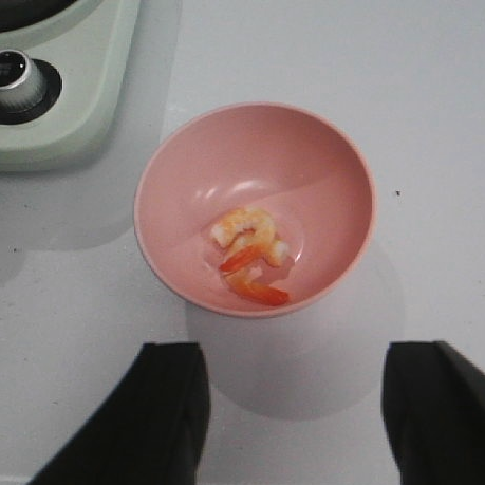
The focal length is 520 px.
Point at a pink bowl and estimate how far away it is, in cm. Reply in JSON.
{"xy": [273, 157], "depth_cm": 33.6}
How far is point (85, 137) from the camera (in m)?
0.323
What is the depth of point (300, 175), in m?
0.338
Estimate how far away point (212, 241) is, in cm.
33.0
